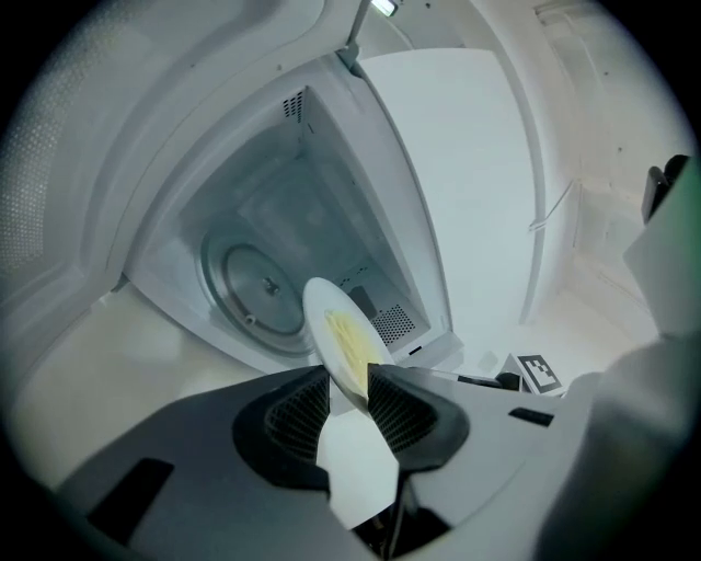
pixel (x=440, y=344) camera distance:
23.4 cm
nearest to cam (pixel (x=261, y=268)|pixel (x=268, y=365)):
pixel (x=268, y=365)
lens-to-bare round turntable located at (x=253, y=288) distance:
20.6 cm
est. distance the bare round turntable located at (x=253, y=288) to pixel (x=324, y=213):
23.2 cm
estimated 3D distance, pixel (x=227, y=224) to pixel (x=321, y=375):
27.6 cm
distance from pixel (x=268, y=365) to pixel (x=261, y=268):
15.0 cm
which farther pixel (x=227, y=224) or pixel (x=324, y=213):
pixel (x=324, y=213)
